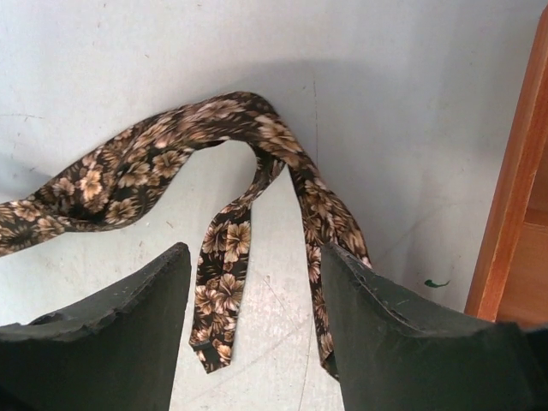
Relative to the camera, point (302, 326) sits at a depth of 24.8 cm.
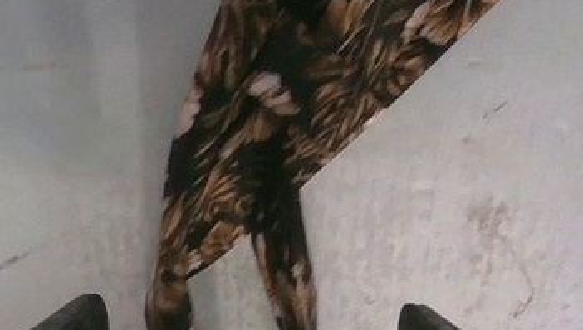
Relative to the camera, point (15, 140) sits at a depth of 16.1 cm.
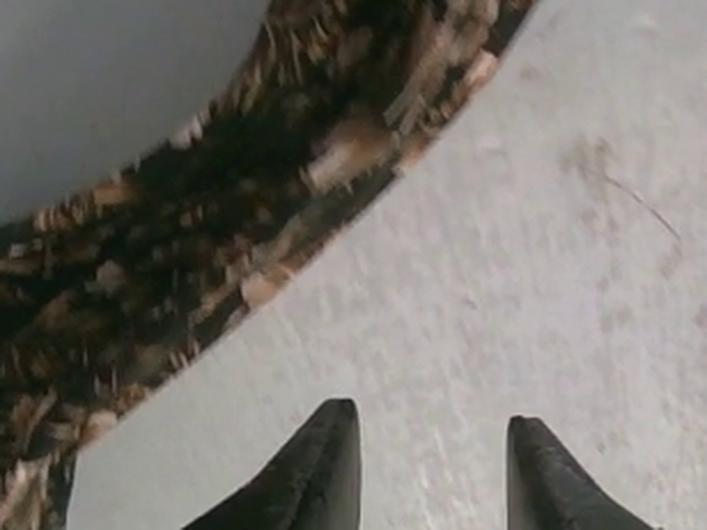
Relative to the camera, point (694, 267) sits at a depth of 21.1 cm.
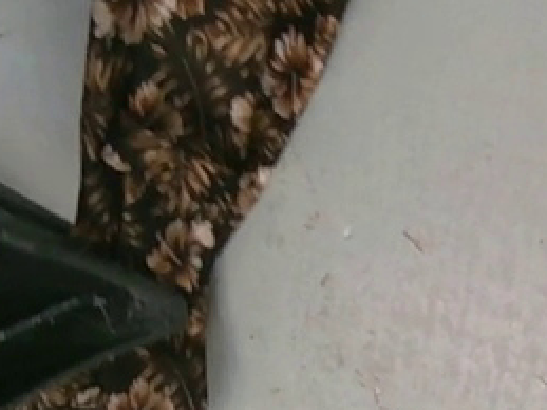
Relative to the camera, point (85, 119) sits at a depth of 30.6 cm.
